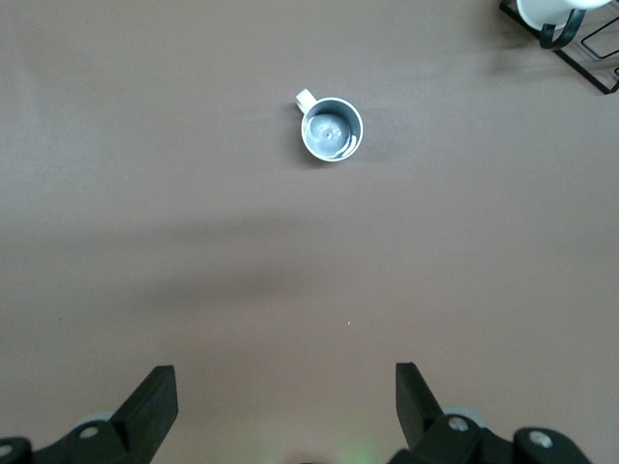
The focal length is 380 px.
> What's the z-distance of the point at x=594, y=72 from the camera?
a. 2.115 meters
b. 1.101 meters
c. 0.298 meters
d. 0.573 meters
d
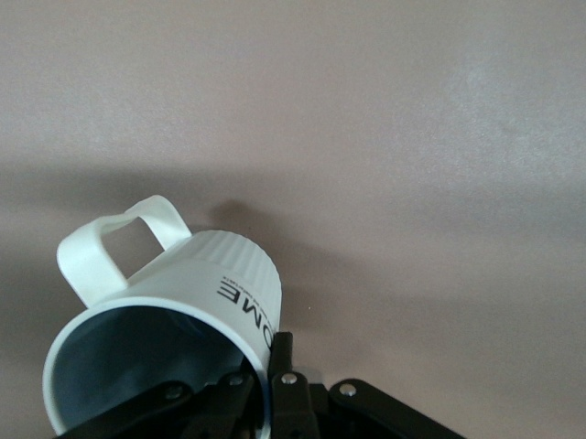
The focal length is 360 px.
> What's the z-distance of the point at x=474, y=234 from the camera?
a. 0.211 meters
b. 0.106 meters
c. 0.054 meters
a
